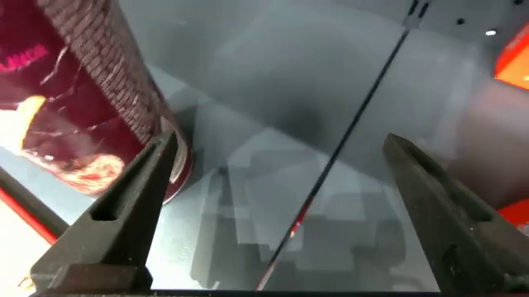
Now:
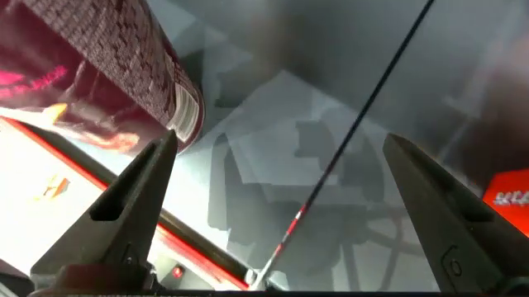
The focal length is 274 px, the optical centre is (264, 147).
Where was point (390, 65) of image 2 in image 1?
[362, 111]
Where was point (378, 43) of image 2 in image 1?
[348, 92]
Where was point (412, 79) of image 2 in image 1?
[385, 123]
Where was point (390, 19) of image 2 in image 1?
[358, 73]
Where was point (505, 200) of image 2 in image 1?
hidden
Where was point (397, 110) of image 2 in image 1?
[373, 152]
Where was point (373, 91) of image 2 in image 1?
[346, 135]
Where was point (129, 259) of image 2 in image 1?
on the gripper
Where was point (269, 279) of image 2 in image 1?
out of view
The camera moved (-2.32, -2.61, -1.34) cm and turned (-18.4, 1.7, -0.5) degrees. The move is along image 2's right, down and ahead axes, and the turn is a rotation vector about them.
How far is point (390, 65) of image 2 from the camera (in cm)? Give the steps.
Match in image 1: (362, 111)
Lens distortion: small
With the camera's turn undone = (362, 111) rotated by (18.4, -1.7, 0.5) degrees = (363, 16)
Shift in y = 16 - 65 = -49 px
Pixels from centre = 16 - 147 = -131 px
Depth = (focal length · move down - pixels from centre · move ahead) / shift = (274 · (-2.61) - (-131) · (-1.34)) / (-49) = (-715.14 - 175.54) / (-49) = -890.68 / (-49) = 18.2 cm
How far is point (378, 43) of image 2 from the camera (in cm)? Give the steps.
Match in image 1: (348, 92)
Lens distortion: small
With the camera's turn undone = (348, 92) rotated by (18.4, -1.7, 0.5) degrees = (350, -8)
Shift in y = -8 - 43 = -51 px
Pixels from centre = -8 - 147 = -155 px
Depth = (focal length · move down - pixels from centre · move ahead) / shift = (274 · (-2.61) - (-155) · (-1.34)) / (-51) = (-715.14 - 207.7) / (-51) = -922.84 / (-51) = 18.1 cm
